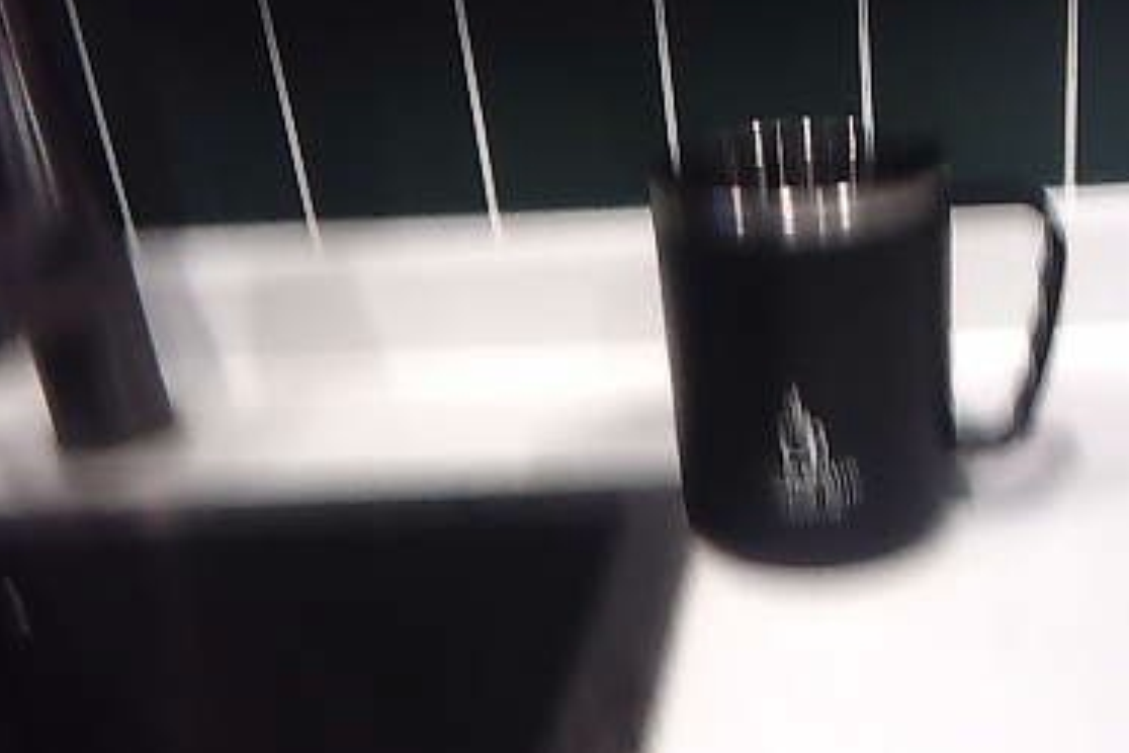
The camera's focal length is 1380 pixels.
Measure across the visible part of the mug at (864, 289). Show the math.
Physical size ≈ 13.5 cm
Opposite edges: (847, 118), (892, 547)
Size in pixels = √((892 − 847)² + (547 − 118)²) = 431 px
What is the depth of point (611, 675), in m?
0.35
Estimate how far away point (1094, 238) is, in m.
0.53
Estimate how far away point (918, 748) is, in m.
0.32
